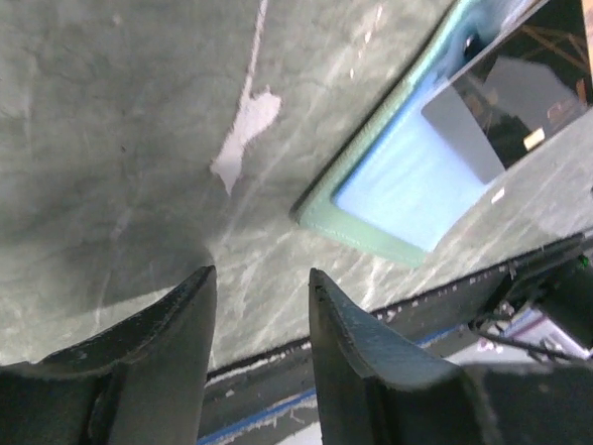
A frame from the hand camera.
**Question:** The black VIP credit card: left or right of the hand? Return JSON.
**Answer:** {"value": "right"}

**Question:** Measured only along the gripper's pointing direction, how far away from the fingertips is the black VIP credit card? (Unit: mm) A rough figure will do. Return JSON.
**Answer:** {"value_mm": 52}

